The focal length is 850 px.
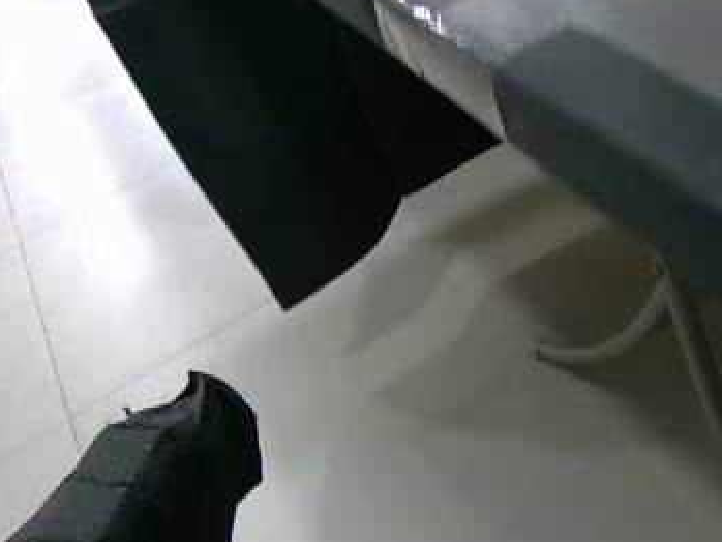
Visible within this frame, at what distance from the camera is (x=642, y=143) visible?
13.2 cm

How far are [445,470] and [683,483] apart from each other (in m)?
0.258

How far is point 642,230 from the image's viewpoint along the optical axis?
13.3cm

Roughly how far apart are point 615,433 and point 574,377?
93mm

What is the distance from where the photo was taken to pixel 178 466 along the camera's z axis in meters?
0.082

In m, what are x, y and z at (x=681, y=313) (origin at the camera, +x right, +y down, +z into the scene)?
(0.252, 0.033, 0.630)

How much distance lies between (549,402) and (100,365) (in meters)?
0.673

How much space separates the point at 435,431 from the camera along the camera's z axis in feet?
3.168

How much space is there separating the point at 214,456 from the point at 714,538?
80.6 cm

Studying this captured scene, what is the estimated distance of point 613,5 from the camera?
0.541 feet

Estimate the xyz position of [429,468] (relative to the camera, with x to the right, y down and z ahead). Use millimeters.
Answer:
(78, 223, 931)

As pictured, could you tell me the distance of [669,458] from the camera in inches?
33.15

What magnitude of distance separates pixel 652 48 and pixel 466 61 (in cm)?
4.1

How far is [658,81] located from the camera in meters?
0.141

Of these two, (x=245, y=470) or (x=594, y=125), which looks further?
(x=594, y=125)

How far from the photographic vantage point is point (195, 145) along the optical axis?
879mm

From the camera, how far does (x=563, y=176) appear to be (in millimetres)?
153

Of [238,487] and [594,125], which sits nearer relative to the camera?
[238,487]

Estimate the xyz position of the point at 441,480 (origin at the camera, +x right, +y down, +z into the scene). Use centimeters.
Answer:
(9.0, 23.4, 91.5)
